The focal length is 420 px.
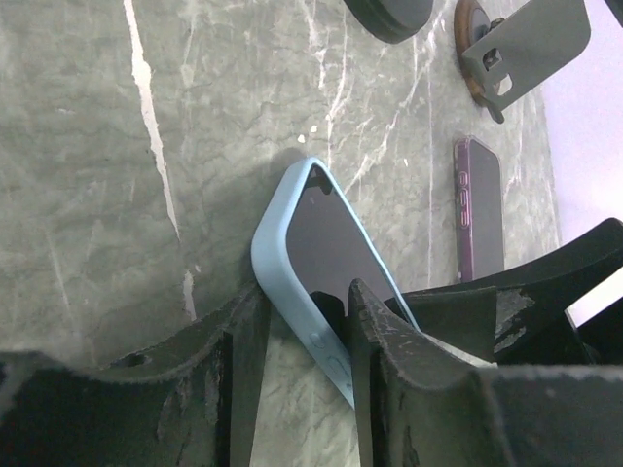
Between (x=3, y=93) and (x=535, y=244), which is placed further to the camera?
(x=535, y=244)

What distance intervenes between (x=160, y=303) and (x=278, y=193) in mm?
57

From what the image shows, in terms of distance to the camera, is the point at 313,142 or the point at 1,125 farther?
the point at 313,142

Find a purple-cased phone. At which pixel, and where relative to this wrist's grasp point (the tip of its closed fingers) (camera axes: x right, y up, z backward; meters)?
(480, 204), offset (0.129, 0.040, -0.165)

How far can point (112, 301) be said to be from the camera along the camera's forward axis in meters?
0.119

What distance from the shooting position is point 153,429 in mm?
55

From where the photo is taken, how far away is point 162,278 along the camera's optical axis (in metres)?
0.130

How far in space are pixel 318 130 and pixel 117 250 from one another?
0.107 m

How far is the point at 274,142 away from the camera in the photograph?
17.2 centimetres

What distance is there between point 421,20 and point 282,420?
240mm

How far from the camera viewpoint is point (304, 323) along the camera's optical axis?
0.462 ft

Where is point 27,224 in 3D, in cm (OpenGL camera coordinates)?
(-7.0, 0.2, -10.5)

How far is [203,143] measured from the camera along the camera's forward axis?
14.6 cm

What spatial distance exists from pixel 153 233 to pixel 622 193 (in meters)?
0.670

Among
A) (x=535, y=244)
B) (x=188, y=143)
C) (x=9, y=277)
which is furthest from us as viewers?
(x=535, y=244)

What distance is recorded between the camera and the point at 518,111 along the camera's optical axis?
18.43 inches

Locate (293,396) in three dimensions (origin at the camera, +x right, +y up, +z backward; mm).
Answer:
(-7, -65, -167)

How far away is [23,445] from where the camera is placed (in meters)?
0.036
